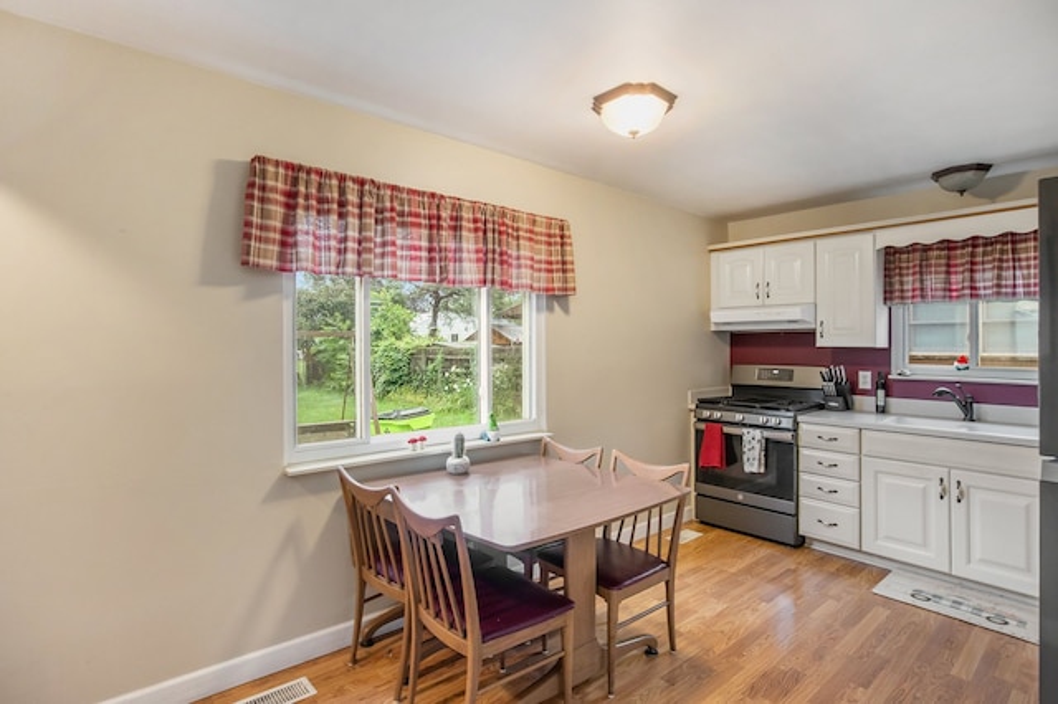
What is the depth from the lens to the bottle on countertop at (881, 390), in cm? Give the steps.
Edges: (881, 371), (879, 413)
Physical size across the line of sight ≈ 29.8 cm
Apparent size = √((881 - 879)² + (413 - 371)²) = 42 px
Focal length ≈ 560 px
Distance from the camera = focal length × physical size / apparent size = 560 × 29.8 / 42 = 397.3 cm
